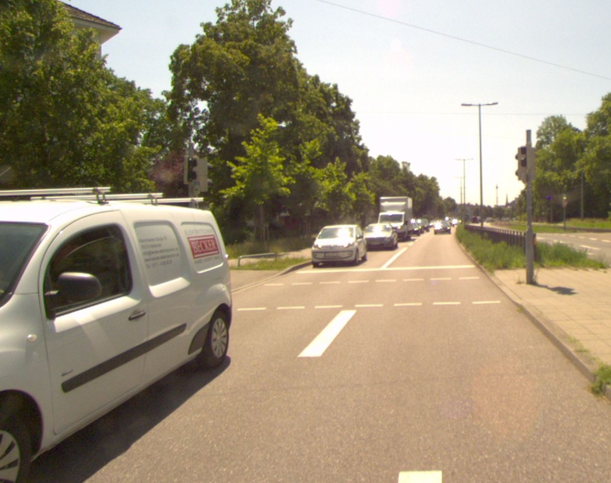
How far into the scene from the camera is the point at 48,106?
22987 mm

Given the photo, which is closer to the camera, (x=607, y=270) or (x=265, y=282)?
(x=607, y=270)

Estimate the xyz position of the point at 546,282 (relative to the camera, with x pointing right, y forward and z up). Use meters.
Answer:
(5.64, 11.38, -0.96)

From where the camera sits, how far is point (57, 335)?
357cm

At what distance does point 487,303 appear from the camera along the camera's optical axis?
955 cm

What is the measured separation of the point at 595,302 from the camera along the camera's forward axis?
8.47 meters

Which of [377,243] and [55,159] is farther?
[377,243]

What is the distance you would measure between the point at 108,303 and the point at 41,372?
94 centimetres

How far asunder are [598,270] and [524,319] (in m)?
6.84

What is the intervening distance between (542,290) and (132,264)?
843 cm

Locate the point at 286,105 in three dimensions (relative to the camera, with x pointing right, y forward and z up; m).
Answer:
(-0.91, 40.02, 10.02)

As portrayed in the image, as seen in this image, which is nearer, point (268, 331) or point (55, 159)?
point (268, 331)

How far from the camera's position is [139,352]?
14.9 ft

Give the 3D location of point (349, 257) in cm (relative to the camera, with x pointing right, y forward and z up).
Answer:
(172, 1859, -56)

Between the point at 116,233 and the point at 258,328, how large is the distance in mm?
4457

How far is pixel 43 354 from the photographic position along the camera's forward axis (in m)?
3.60

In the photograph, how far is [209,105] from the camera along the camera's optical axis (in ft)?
112

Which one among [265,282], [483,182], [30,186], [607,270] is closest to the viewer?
[607,270]

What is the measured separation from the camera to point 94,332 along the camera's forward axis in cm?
408

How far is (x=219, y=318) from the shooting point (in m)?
6.17

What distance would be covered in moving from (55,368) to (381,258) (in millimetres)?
19628

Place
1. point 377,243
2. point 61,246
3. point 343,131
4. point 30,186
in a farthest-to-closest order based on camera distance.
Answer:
1. point 343,131
2. point 377,243
3. point 30,186
4. point 61,246

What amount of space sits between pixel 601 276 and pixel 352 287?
20.7ft
